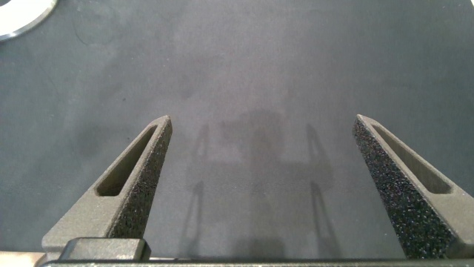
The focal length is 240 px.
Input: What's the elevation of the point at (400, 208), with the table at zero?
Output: Approximately 12.2 cm
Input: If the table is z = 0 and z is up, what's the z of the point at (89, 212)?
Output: Approximately 13.9 cm
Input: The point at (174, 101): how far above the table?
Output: Approximately 0.0 cm
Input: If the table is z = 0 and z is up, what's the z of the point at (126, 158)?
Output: Approximately 12.3 cm
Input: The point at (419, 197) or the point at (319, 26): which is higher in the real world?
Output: The point at (419, 197)
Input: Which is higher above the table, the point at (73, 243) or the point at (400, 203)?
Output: The point at (73, 243)
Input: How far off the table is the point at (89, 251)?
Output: Approximately 14.6 cm
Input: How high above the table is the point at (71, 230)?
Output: Approximately 14.2 cm
